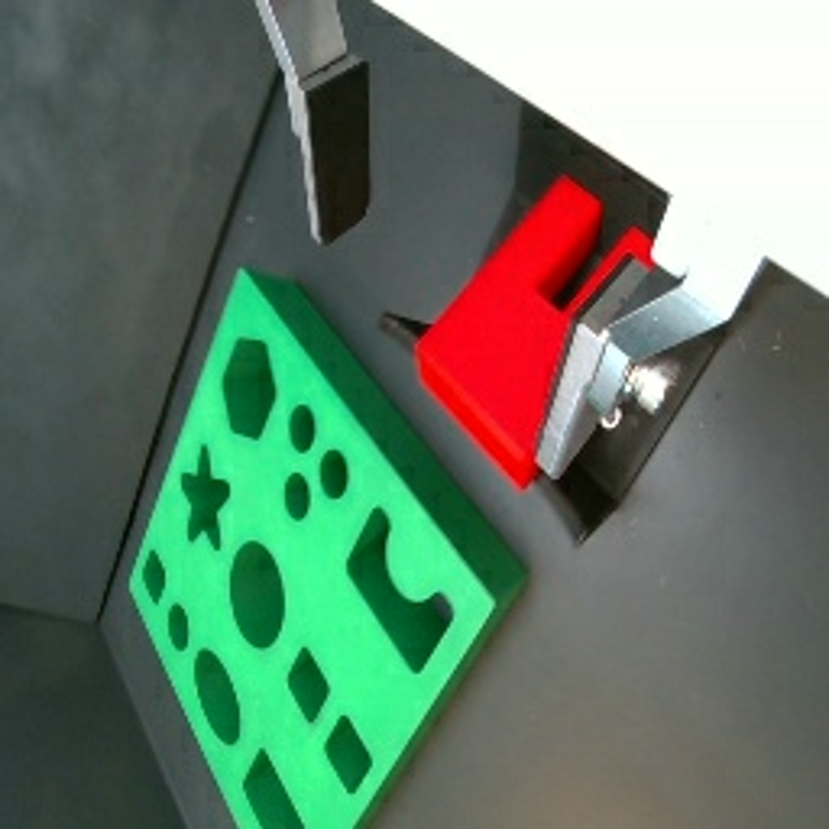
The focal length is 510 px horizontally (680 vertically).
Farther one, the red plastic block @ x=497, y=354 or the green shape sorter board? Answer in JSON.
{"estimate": "green shape sorter board"}
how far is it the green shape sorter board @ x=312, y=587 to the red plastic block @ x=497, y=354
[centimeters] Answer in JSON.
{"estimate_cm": 16}
